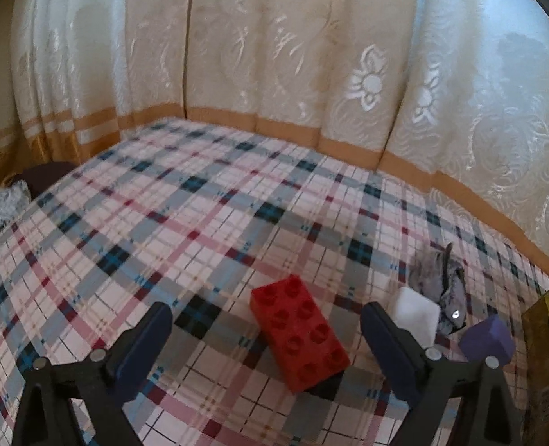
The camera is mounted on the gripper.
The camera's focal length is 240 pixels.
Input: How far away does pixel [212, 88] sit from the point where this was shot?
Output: 12.4 in
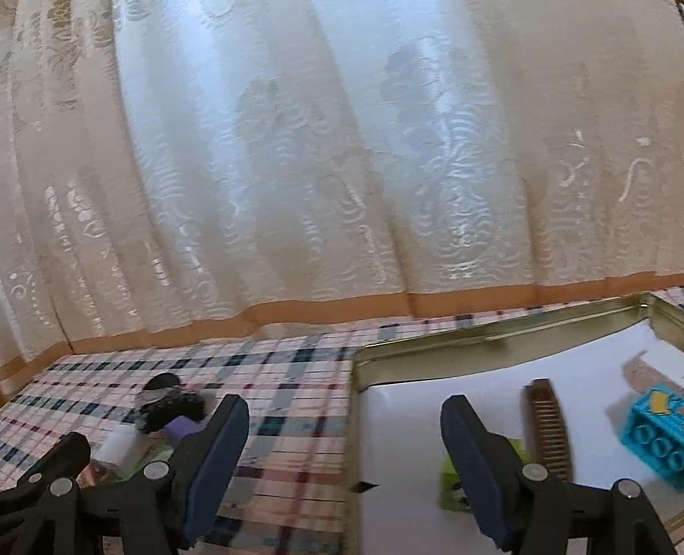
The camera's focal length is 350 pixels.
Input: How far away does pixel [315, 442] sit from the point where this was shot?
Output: 9.3 in
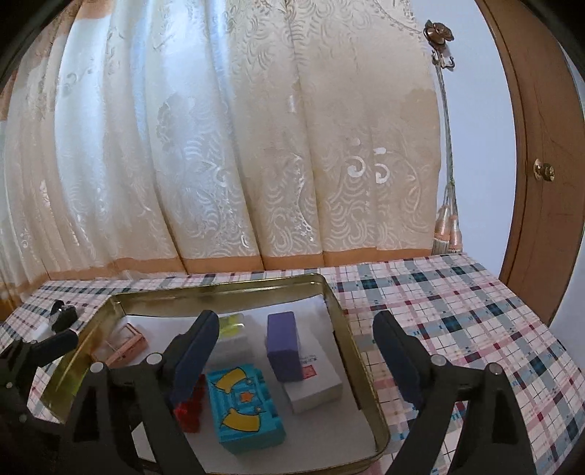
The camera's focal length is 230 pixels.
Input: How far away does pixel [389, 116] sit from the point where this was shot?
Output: 9.8 in
